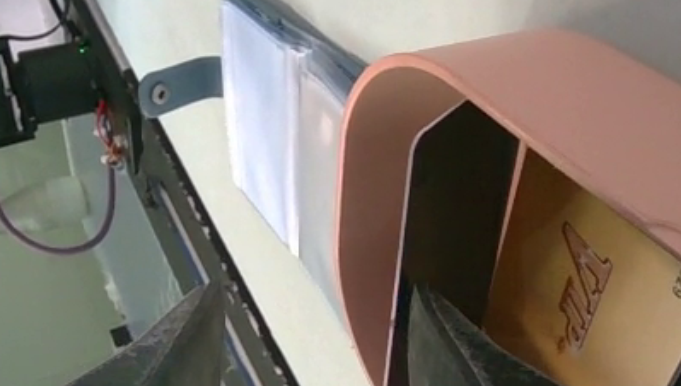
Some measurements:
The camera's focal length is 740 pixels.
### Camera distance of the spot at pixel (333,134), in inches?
9.6 in

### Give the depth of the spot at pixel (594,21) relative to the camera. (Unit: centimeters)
15.4 cm

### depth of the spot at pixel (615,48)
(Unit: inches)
5.9 in

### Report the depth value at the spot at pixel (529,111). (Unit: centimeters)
12.3 cm

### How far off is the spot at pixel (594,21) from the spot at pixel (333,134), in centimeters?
10.6 cm

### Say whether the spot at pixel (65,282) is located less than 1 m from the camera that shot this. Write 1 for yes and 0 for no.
0

